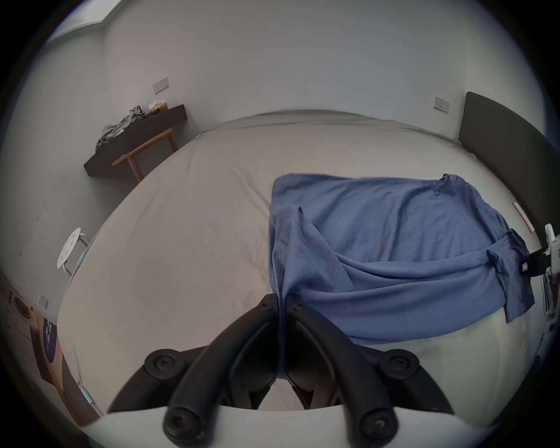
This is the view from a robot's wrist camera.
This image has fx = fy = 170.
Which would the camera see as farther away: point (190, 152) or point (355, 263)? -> point (190, 152)
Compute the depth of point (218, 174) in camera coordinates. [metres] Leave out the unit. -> 0.415
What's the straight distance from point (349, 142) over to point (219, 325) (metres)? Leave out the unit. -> 0.625
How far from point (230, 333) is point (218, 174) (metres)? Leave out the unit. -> 0.422
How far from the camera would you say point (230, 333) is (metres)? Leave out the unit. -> 0.064
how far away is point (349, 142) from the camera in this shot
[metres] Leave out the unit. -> 0.510
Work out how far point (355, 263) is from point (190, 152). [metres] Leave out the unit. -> 0.749
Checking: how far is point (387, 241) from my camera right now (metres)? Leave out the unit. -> 0.204
